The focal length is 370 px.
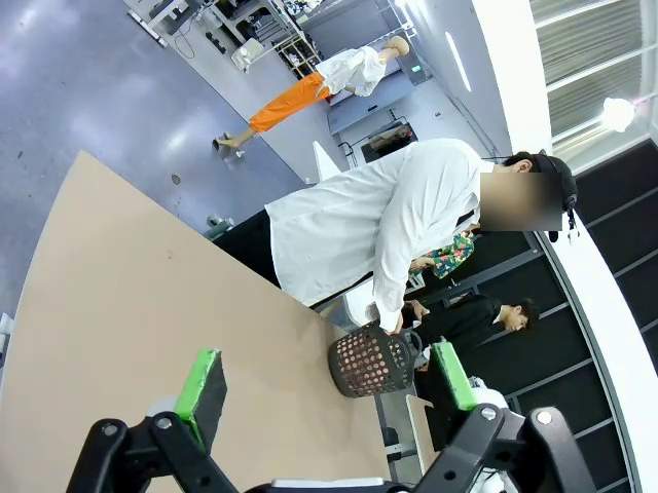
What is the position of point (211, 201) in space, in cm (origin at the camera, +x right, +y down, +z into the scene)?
(-80.6, -35.7, 249.1)

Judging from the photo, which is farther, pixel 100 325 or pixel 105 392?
pixel 100 325

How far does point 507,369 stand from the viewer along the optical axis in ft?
14.124

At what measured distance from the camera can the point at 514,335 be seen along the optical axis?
4.465 m

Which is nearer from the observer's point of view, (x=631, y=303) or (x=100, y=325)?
(x=100, y=325)

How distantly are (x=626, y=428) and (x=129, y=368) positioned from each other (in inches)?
189.70

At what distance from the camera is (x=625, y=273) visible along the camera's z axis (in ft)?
11.937

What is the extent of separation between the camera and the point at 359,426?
3.559 ft

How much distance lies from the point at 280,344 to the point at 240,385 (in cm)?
21.2

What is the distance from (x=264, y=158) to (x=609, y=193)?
4.619 meters

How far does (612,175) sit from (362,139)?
13.108ft

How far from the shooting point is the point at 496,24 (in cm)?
288.9

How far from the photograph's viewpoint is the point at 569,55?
3.245 m

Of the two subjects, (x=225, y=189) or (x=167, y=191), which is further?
(x=225, y=189)

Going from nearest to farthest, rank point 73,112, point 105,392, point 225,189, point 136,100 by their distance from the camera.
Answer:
point 105,392 < point 73,112 < point 136,100 < point 225,189

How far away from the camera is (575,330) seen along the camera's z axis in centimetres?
400.5

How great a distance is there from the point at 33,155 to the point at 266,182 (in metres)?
2.342

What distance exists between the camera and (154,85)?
2.334 metres

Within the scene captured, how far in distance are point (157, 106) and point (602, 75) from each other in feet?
15.993

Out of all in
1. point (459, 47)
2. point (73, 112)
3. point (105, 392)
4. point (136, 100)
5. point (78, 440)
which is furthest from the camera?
point (459, 47)

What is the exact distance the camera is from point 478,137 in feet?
15.987

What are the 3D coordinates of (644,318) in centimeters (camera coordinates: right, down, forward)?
(385.4, 80.2, 328.6)

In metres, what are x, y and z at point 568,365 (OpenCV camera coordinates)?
(3.039, 1.416, 3.860)
